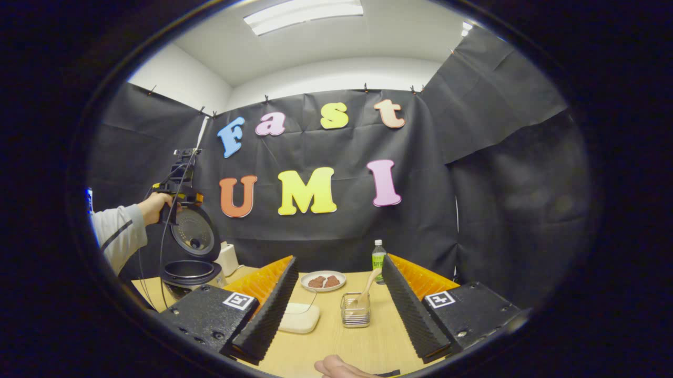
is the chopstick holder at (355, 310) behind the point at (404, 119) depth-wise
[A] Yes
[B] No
[B]
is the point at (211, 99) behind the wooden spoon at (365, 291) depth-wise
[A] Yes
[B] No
[A]
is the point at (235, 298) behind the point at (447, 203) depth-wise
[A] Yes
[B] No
[B]
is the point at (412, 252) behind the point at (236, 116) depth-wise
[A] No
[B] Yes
[A]
